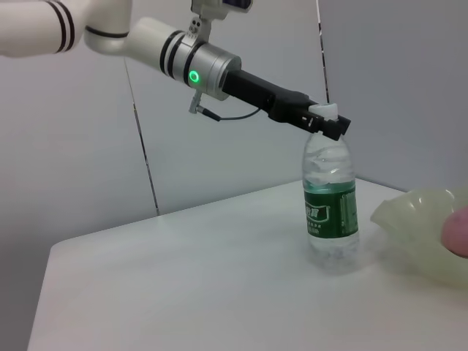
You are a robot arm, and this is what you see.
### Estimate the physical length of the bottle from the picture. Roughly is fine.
~16 centimeters

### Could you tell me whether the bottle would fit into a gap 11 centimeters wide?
Yes

